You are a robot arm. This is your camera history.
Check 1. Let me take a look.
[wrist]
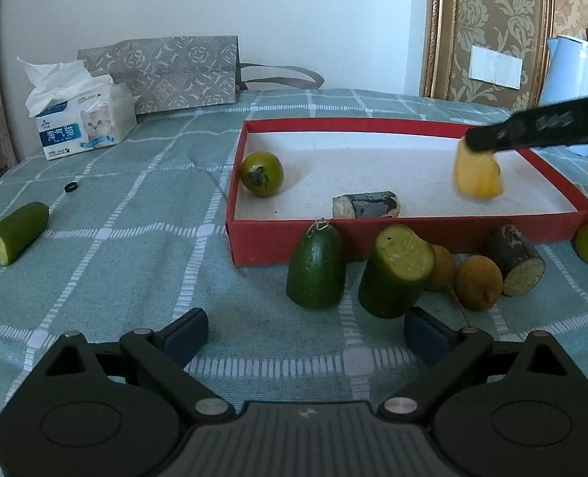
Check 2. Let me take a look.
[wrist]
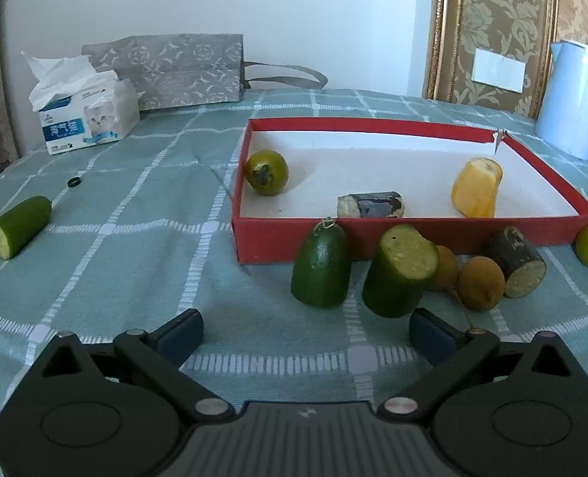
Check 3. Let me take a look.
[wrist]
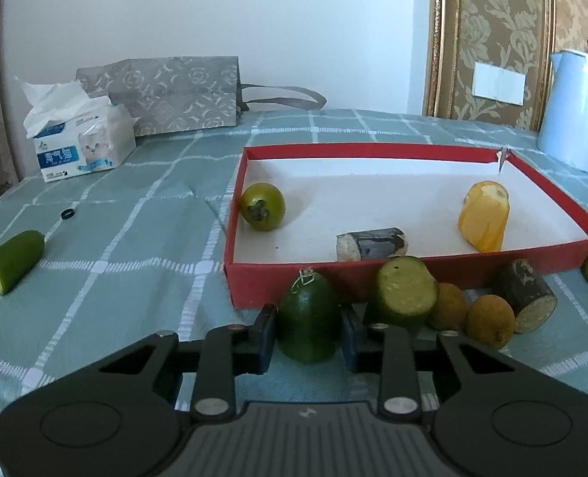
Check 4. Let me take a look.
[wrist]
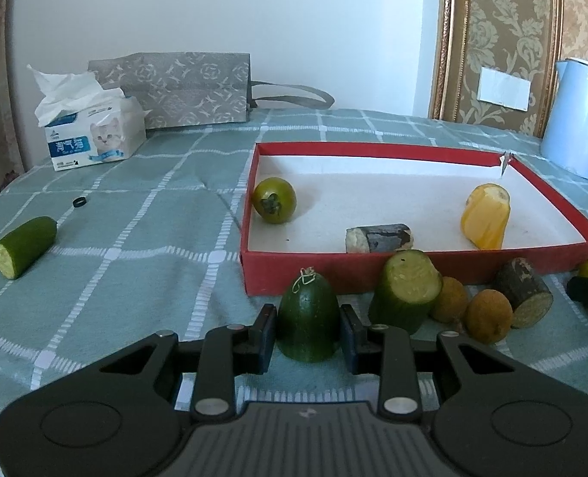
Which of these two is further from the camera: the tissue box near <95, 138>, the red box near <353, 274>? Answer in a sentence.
My answer is the tissue box.

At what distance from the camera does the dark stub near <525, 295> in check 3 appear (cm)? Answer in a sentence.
That's 14.8cm.

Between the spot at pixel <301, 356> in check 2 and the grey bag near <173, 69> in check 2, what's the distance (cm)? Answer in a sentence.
It's about 49.0cm.

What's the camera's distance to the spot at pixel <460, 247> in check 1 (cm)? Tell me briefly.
19.5cm, roughly.

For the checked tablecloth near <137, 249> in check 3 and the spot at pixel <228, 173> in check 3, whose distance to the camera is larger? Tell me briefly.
the spot at pixel <228, 173> in check 3

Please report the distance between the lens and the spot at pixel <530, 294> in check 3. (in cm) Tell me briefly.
About 14.7cm from the camera.

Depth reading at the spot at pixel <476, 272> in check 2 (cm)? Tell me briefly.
About 15.9cm.

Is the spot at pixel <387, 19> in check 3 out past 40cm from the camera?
yes

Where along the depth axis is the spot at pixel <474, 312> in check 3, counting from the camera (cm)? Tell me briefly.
Maybe 14.9cm.

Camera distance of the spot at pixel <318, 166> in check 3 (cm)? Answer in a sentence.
That's 33.0cm.

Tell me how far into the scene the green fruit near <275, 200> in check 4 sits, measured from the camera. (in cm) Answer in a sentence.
Its depth is about 24.0cm.

